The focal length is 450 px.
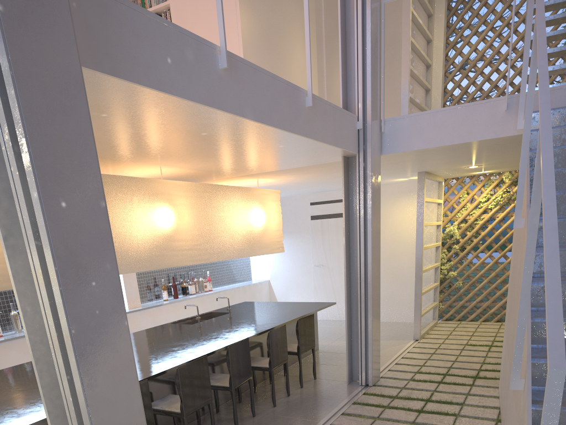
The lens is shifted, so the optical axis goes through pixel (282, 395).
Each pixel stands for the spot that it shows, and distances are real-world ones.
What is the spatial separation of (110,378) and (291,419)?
4.41ft

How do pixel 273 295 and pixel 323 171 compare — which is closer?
pixel 323 171

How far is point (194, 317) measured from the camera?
126 inches

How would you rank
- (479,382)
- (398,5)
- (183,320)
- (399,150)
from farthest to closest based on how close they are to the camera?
(398,5) → (183,320) → (479,382) → (399,150)

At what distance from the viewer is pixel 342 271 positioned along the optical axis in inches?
178

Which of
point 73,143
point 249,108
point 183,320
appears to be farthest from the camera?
point 183,320

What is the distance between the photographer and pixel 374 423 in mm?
2160

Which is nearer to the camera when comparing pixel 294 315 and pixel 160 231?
pixel 160 231

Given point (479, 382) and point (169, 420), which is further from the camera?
point (479, 382)

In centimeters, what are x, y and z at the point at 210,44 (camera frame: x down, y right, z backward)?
(-98, -20, -127)

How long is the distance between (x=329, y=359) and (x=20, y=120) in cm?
263

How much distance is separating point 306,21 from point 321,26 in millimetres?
2025

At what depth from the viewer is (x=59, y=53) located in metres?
0.83

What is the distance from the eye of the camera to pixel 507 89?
2.03 metres

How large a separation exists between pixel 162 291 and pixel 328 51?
218cm

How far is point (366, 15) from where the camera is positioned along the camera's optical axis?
2.09 metres

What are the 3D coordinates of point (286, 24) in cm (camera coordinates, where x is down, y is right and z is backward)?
(-233, 2, -286)

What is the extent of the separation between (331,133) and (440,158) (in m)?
1.01

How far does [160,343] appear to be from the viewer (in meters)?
2.42

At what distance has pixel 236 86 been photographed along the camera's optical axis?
1392mm

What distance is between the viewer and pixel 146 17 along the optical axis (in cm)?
108

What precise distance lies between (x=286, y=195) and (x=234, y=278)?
95cm

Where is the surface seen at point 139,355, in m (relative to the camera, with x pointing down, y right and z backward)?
(-0.19, -0.69, -2.18)
